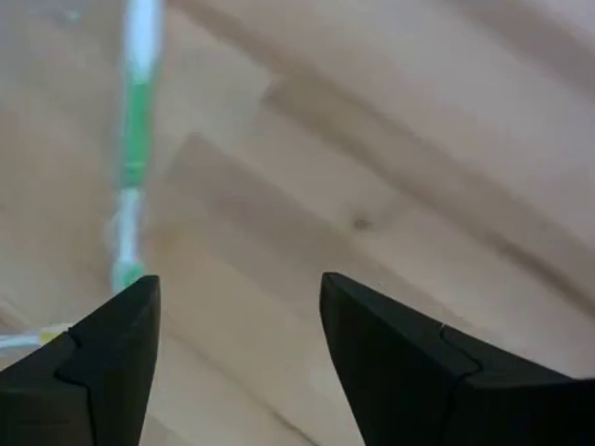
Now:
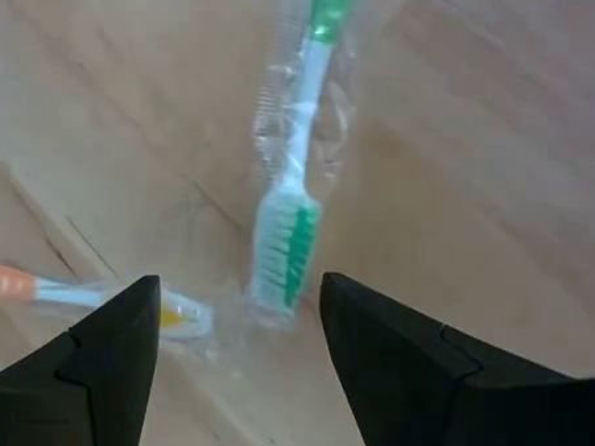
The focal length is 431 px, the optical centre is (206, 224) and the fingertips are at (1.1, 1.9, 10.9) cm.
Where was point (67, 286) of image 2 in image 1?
[9, 336]
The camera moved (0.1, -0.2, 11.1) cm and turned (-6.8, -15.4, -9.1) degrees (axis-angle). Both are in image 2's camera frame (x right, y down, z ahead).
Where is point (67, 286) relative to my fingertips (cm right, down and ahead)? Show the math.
Match in image 1: (9, 336)
Lens distortion: small
Corrected for the turn = (9, 336) rotated by (6.8, 15.4, 9.1) degrees = (129, 255)
Shift in x = 129 - 67 = 62 px
Pixels from centre = 129 - 206 = -77 px
Depth = (focal length · move right - pixels from centre · move ahead) / shift = (431 · 0.1 - (-77) · 11.1) / 62 = (43.1 - (-854.7)) / 62 = 897.8 / 62 = 14.5 cm
Right of the camera = (x - centre x) · depth / focal length = (67 - 206) · 14.5 / 431 = -4.7 cm
Down from the camera = (y - centre y) · depth / focal length = (286 - 224) · 14.5 / 431 = 2.1 cm
From the fingertips = (right, down, depth) - fingertips = (-4.7, 2.1, 14.5) - (1.1, 1.9, 10.9) = (-5.8, 0.2, 3.6) cm
If I closed now, would that point be between the fingertips? no
